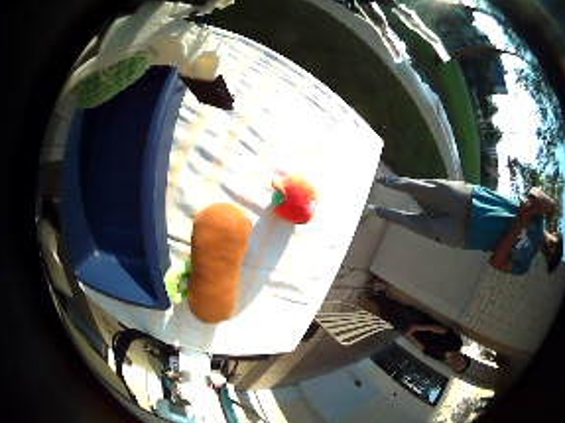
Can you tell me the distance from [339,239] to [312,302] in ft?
0.61

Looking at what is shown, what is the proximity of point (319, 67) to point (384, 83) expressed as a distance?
3.284 feet

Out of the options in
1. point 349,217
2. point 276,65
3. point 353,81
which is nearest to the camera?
point 276,65

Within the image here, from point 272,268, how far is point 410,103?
2761 millimetres

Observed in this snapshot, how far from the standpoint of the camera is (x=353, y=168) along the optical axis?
319 millimetres

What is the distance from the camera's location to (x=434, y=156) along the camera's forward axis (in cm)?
176.4

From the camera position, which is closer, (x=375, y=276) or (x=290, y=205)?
(x=290, y=205)

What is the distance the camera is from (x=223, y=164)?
0.763ft

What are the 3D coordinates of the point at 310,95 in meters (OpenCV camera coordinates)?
(0.050, -0.240, 0.248)

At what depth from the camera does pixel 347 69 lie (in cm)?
97.8

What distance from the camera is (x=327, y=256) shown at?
0.34 meters

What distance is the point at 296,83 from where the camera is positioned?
234mm

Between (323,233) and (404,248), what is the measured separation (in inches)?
62.90

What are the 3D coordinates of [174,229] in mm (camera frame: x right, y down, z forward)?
(-186, 33, 225)

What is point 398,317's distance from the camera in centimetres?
115.2

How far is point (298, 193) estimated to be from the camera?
0.21m

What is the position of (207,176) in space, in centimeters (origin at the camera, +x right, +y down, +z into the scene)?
(-12.4, -5.6, 22.8)

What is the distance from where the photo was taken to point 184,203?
22.4 centimetres

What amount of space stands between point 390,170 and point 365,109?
0.75m

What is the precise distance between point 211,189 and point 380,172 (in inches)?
63.19

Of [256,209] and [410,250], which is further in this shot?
[410,250]

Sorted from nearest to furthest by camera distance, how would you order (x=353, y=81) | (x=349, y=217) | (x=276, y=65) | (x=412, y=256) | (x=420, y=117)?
(x=276, y=65) < (x=349, y=217) < (x=353, y=81) < (x=412, y=256) < (x=420, y=117)
